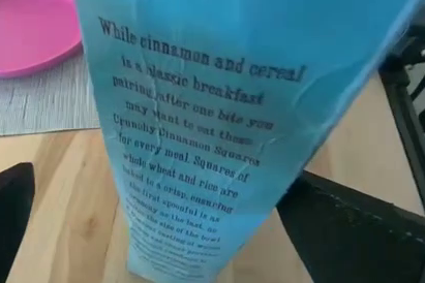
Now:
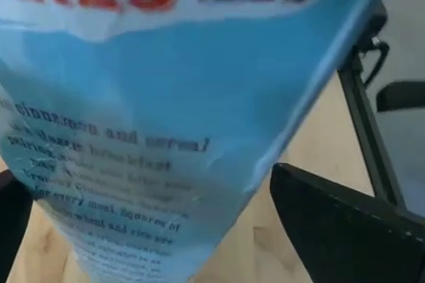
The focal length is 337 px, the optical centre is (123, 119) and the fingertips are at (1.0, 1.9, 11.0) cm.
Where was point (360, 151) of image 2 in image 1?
[407, 165]
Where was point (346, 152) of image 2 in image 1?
[393, 168]
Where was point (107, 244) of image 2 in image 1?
[172, 197]
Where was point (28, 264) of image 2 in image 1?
[71, 246]
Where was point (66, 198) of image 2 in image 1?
[145, 146]
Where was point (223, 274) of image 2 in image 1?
[263, 266]
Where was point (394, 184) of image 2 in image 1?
out of view
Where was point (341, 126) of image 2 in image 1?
[387, 138]
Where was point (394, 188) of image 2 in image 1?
out of view
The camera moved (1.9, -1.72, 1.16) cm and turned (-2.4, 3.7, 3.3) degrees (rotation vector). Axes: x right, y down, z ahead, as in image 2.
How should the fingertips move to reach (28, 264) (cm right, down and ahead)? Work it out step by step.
Match in image 1: (71, 246)
Lens distortion: small
Without the rotation = (71, 246) rotated by (2.4, -3.7, -3.3) degrees = (56, 235)
Shift in y = 235 - 264 = -29 px
Pixels from centre = 235 - 119 = 116 px
Depth = (focal length · move down - pixels from centre · move ahead) / shift = (337 · (-1.72) - 116 · 1.16) / (-29) = (-579.64 - 134.56) / (-29) = -714.2 / (-29) = 24.6 cm
Right of the camera ≈ -7.1 cm
Down from the camera ≈ 10.8 cm
Offset = (right, down, depth) - fingertips = (-7.1, 10.8, 24.6) - (1.0, 1.9, 11.0) = (-8.1, 8.9, 13.6) cm
Would the fingertips close on that exact spot? no
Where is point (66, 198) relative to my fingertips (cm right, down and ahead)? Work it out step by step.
Match in image 1: (145, 146)
Lens distortion: small
Without the rotation = (145, 146) rotated by (2.4, -3.7, -3.3) degrees = (124, 131)
Shift in y = 131 - 198 = -67 px
Pixels from centre = 131 - 119 = 12 px
Depth = (focal length · move down - pixels from centre · move ahead) / shift = (337 · (-1.72) - 12 · 1.16) / (-67) = (-579.64 - 13.92) / (-67) = -593.56 / (-67) = 8.9 cm
Right of the camera = (x - centre x) · depth / focal length = (66 - 123) · 8.9 / 337 = -1.5 cm
Down from the camera = (y - centre y) · depth / focal length = (198 - 119) · 8.9 / 337 = 2.1 cm
Offset = (right, down, depth) - fingertips = (-1.5, 2.1, 8.9) - (1.0, 1.9, 11.0) = (-2.5, 0.2, -2.1) cm
Would the fingertips close on that exact spot? maybe
